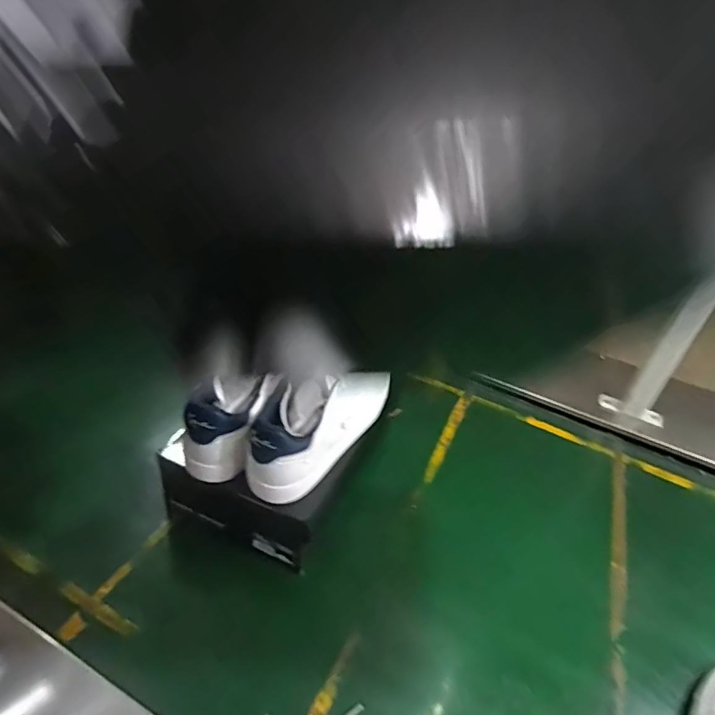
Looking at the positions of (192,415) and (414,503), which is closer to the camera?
(192,415)

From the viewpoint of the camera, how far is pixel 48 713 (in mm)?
493

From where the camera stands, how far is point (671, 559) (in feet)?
2.540

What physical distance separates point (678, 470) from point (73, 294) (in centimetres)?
98.3

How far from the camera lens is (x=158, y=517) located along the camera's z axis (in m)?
0.676

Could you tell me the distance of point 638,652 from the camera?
64.9cm

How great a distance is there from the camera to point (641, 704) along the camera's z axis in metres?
0.584

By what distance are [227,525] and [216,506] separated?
30 mm

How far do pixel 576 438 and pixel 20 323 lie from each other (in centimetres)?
87.9

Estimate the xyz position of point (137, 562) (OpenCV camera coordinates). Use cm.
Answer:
(-28.5, 26.6, 62.8)

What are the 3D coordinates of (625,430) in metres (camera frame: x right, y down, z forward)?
(0.521, 0.142, 0.940)

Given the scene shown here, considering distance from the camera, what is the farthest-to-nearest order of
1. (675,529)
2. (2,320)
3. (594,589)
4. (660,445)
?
1. (660,445)
2. (675,529)
3. (594,589)
4. (2,320)

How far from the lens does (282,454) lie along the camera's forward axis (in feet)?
1.798

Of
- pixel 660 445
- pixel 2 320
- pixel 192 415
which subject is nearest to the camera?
pixel 2 320

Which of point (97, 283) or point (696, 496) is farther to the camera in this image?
point (696, 496)

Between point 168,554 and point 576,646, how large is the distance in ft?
1.773

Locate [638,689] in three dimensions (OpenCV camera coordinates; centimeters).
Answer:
(34.9, 41.3, 60.1)

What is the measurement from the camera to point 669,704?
1.927 feet

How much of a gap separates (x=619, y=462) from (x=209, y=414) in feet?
2.347

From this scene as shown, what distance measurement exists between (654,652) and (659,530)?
0.714ft

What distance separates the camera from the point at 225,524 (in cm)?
66.7

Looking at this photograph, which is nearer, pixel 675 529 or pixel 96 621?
pixel 96 621

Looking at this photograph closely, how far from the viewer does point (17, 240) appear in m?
0.317
